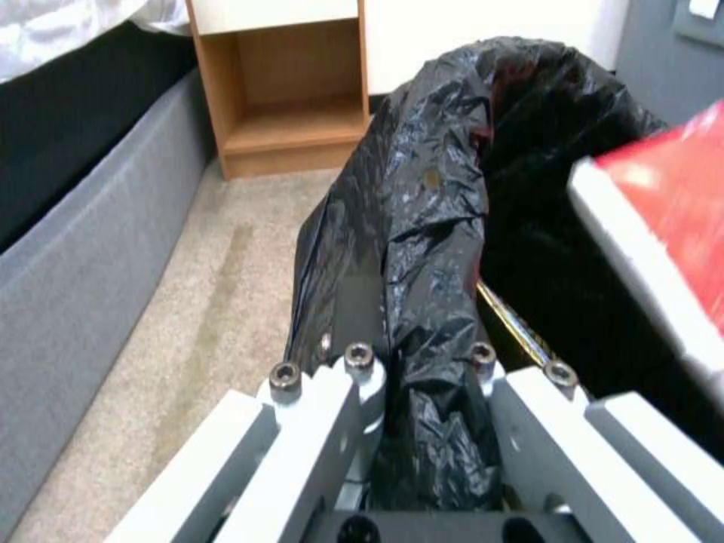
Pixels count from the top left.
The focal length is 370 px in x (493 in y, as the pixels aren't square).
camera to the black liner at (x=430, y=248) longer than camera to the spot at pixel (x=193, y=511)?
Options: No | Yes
Yes
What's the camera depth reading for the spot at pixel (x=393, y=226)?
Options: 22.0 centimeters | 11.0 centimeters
11.0 centimeters
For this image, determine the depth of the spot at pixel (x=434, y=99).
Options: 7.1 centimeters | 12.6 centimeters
12.6 centimeters
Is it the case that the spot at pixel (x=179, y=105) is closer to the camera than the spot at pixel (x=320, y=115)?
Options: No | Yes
Yes
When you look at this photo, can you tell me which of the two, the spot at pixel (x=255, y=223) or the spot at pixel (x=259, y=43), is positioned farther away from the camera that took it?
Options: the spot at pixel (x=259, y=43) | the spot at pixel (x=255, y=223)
the spot at pixel (x=259, y=43)
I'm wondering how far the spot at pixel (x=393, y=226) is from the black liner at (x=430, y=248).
1.2 centimeters
